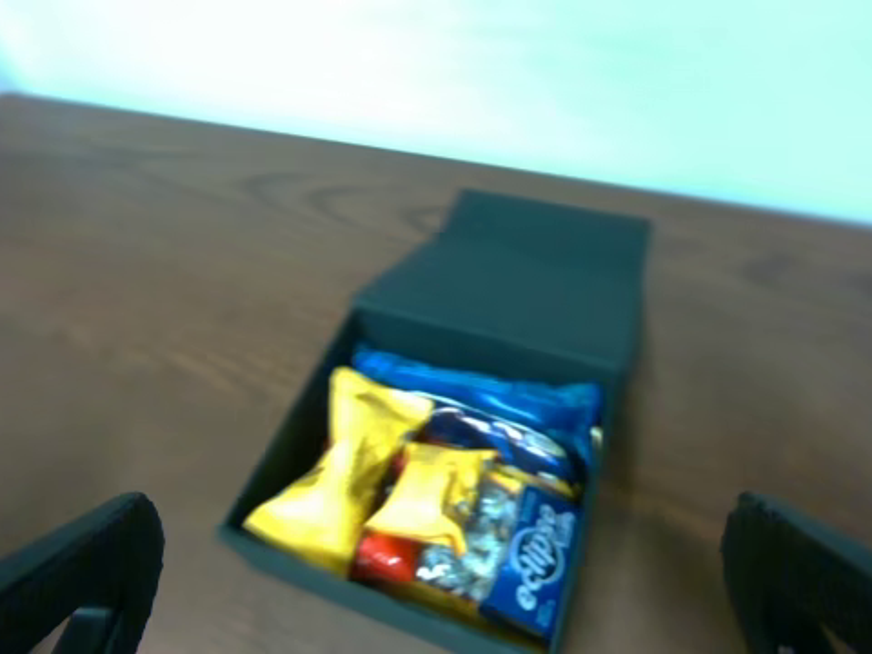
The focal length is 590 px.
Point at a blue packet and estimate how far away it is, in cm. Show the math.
Pixel: (522, 602)
Opposite edges: (508, 551), (566, 572)
Span in the image = √((566 − 508)² + (572 − 551)²) = 62 px
True span ≈ 3.4 cm
Depth = focal length × true span ÷ span in the image = 590 × 3.4 ÷ 62 = 32.4 cm
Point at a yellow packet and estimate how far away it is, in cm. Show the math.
Pixel: (307, 520)
Opposite edges: (293, 551), (381, 385)
Span in the image = √((381 − 293)² + (551 − 385)²) = 188 px
True span ≈ 11.1 cm
Depth = focal length × true span ÷ span in the image = 590 × 11.1 ÷ 188 = 34.8 cm
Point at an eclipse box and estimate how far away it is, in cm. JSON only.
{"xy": [509, 302], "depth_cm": 45.1}
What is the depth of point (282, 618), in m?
0.375
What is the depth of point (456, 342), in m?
0.418
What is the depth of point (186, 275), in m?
0.588
